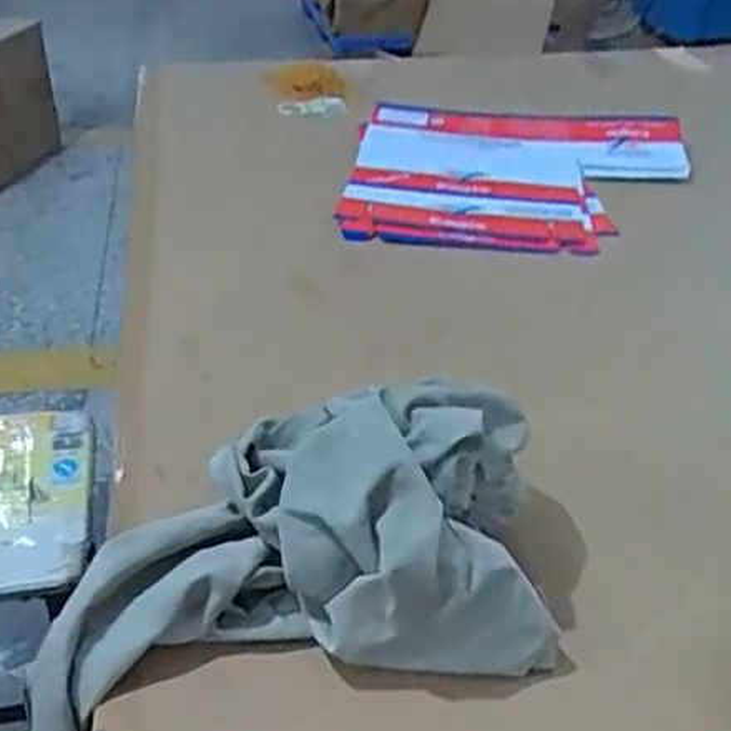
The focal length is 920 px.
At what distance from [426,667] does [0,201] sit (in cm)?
235.6

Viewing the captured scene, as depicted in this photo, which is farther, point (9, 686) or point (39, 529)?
point (9, 686)

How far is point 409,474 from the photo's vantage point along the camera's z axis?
0.43 metres

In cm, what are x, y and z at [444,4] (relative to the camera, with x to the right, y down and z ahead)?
(21.9, -101.1, 265.5)

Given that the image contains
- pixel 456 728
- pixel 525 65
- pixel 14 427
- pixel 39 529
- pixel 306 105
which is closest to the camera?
pixel 456 728

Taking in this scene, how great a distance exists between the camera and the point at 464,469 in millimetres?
450

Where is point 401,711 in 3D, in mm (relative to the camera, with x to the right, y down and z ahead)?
(17, 168, 439)

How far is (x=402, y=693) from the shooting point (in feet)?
1.47

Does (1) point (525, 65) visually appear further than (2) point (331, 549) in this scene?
Yes

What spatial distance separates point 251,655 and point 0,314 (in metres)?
1.80

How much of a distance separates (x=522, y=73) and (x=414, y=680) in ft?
3.38

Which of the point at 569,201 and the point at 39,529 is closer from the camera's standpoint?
the point at 39,529

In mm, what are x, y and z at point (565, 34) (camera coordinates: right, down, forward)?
(524, -869, 2501)

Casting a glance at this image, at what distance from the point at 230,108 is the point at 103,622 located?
0.85 metres

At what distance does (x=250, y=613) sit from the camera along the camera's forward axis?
1.532 ft

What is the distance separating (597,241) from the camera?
0.88m

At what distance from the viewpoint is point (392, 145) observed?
1.06 meters

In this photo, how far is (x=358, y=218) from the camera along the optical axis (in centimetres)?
88.3

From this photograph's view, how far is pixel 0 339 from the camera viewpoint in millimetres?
2051

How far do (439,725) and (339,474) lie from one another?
12.8 cm

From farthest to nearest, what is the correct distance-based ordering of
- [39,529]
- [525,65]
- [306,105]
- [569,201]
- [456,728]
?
[525,65] → [306,105] → [569,201] → [39,529] → [456,728]

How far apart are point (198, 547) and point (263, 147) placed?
2.556 feet

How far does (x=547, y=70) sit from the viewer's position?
1.29 metres
